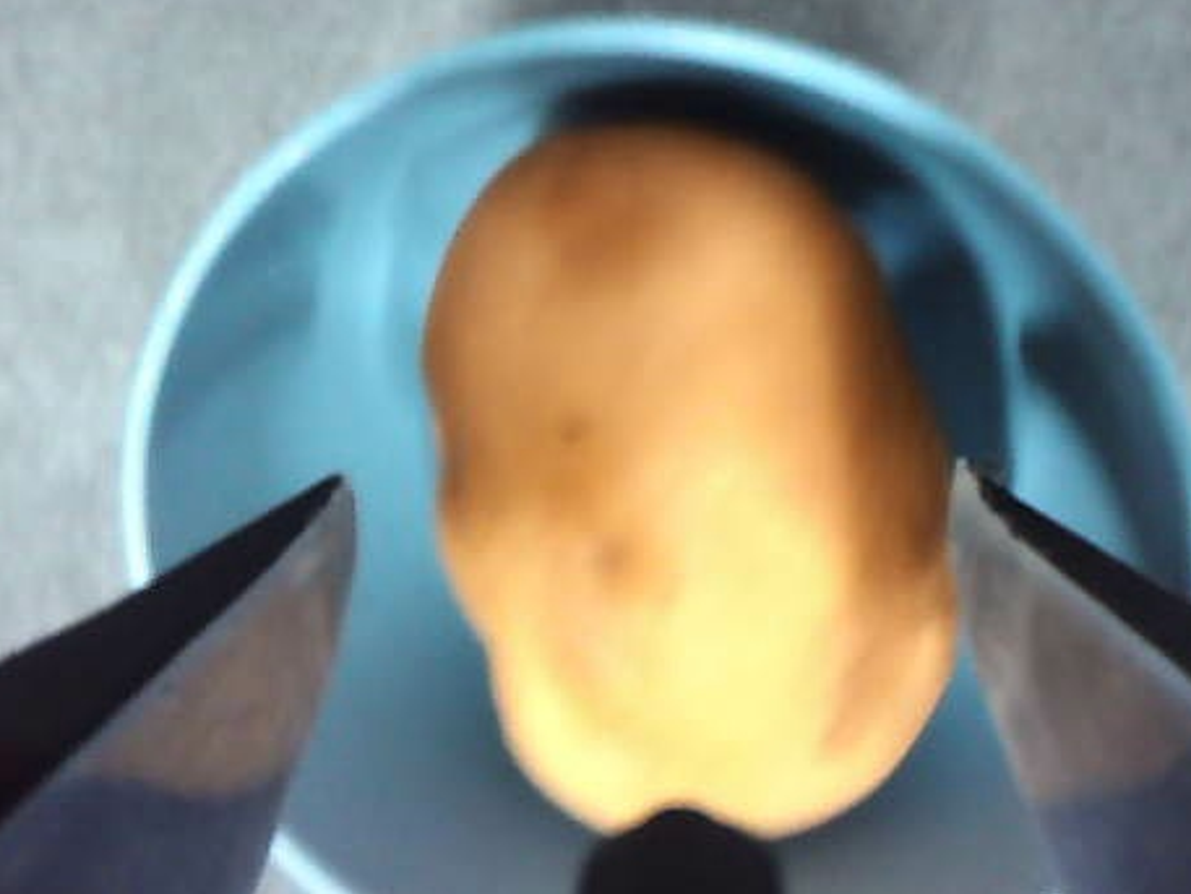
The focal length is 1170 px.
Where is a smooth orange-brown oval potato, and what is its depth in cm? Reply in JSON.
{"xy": [699, 465], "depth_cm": 12.8}
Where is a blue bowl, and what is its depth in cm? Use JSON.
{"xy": [274, 384], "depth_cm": 15.7}
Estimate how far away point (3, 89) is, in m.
0.197
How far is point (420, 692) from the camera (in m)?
0.170
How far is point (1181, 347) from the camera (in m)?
0.172
